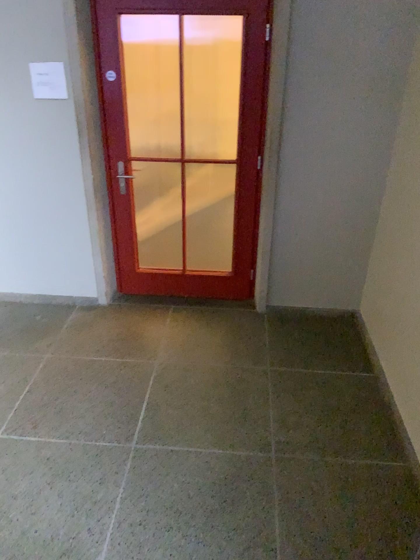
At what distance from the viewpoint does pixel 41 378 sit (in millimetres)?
2848

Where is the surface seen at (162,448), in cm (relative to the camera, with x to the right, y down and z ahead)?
(-24, 90, 240)

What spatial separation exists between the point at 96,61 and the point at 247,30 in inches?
37.7

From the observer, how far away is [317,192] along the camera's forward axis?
10.1ft

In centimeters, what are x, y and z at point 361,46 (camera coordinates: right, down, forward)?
(87, -130, 265)

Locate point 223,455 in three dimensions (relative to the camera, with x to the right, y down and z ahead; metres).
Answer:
(0.07, 0.92, 2.36)

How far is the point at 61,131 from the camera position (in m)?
3.01

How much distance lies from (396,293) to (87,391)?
6.16ft

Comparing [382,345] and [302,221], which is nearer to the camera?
[382,345]

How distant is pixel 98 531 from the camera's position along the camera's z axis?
199 cm

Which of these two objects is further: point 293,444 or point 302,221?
point 302,221

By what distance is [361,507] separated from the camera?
211 cm

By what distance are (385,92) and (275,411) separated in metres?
1.98

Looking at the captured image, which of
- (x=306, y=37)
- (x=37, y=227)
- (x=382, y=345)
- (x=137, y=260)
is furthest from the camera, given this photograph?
(x=137, y=260)

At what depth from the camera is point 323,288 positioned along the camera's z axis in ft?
11.1

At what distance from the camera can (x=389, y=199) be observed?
2906mm

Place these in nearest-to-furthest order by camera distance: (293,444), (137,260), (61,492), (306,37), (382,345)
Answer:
(61,492) → (293,444) → (306,37) → (382,345) → (137,260)

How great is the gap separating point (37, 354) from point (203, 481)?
1.46 m

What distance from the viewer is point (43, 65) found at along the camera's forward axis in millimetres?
2832

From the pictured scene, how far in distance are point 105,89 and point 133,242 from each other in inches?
43.3

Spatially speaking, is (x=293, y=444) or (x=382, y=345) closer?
(x=293, y=444)

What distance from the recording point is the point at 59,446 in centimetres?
240

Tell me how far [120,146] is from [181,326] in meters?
1.34
